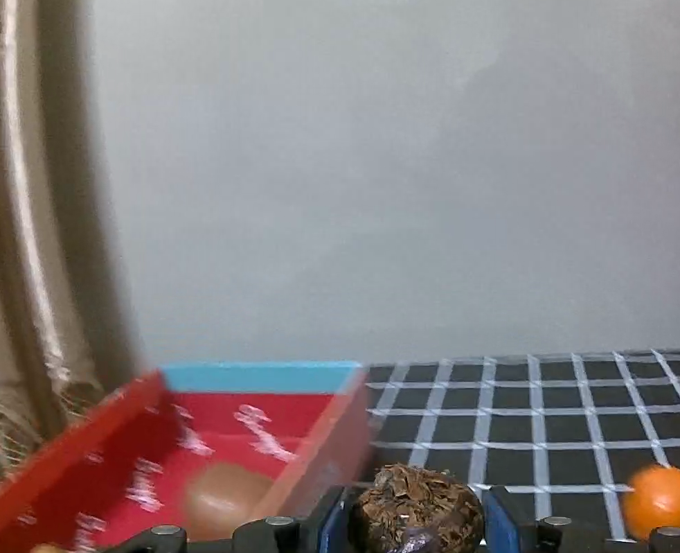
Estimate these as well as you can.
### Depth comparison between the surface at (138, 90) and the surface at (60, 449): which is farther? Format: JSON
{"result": "surface at (138, 90)"}

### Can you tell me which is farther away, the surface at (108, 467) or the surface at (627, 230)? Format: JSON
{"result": "surface at (627, 230)"}

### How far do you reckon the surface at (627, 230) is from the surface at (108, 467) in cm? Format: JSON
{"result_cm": 46.6}

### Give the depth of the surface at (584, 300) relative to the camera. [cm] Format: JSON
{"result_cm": 44.4}

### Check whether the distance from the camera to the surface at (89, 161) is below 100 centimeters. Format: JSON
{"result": true}

